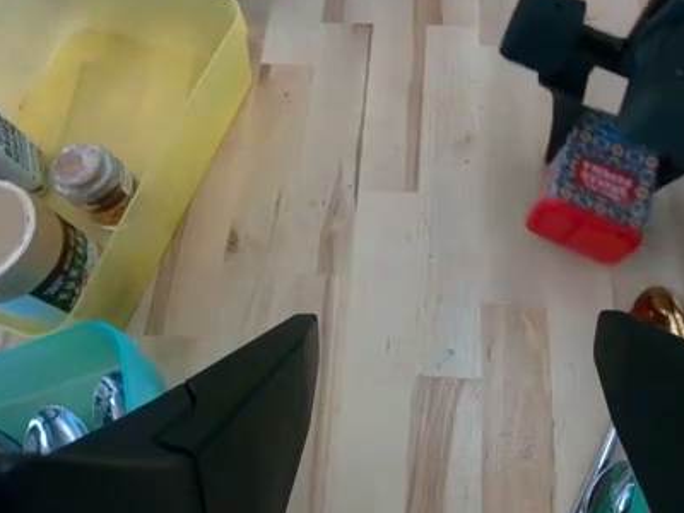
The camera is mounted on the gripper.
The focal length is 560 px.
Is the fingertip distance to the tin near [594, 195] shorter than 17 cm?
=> no
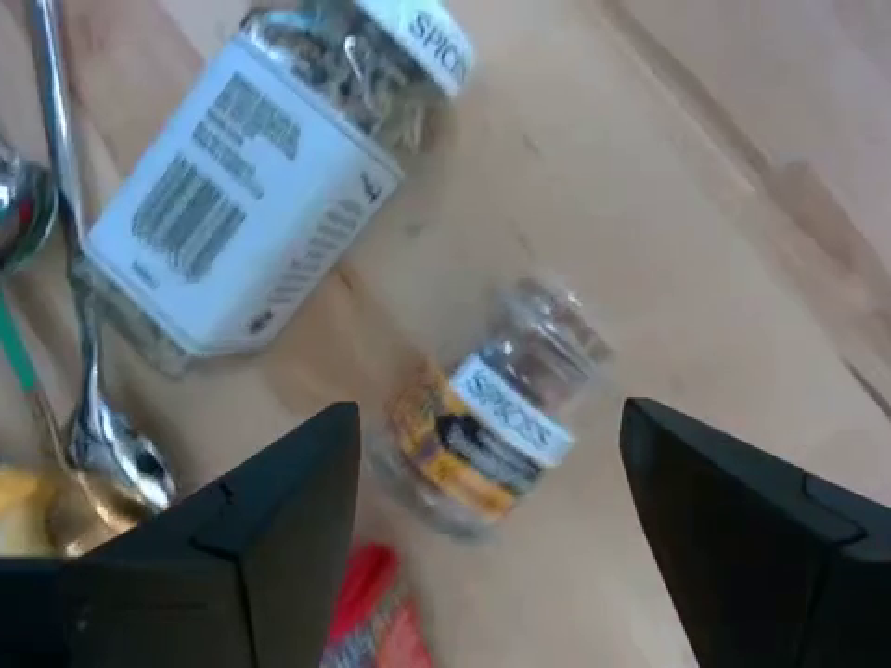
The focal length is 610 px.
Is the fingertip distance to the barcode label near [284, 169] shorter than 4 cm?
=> no
